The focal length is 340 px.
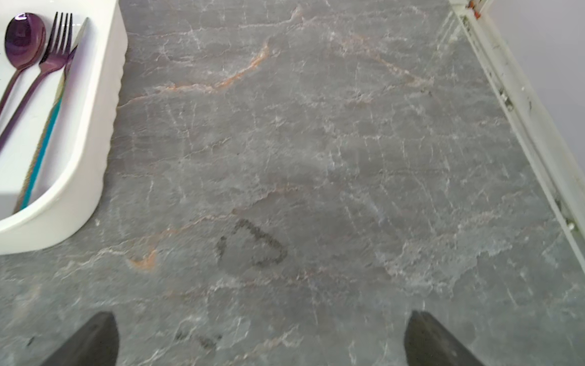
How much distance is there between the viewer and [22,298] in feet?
0.711

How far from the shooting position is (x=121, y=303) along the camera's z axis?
22.3 centimetres

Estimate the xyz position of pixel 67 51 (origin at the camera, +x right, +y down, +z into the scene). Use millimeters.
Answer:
(-215, -117, 292)

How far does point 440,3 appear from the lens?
0.391m

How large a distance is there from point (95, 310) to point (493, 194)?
0.301 m

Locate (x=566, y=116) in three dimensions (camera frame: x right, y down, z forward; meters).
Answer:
(0.248, -0.060, 0.331)

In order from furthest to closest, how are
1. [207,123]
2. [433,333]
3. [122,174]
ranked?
[207,123], [122,174], [433,333]

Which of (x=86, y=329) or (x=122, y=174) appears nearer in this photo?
(x=86, y=329)

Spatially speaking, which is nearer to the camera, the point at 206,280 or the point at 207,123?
the point at 206,280

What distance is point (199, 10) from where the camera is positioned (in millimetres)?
352

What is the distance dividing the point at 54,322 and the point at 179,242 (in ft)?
0.286

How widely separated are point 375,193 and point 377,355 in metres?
0.104

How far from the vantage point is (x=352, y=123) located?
0.996 ft

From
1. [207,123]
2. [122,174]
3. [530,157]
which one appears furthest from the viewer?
[530,157]

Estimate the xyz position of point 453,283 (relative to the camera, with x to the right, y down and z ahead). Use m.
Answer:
(0.108, 0.062, 0.254)

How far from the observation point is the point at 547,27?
351 mm

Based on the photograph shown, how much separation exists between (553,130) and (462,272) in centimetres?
17.3

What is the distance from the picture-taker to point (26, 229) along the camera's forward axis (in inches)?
7.24

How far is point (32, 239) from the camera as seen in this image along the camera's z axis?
198 mm

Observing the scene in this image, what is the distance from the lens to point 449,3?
39.2 centimetres

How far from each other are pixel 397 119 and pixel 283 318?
0.186 m

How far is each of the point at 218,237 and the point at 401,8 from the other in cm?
31.5

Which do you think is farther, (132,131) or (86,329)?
(132,131)
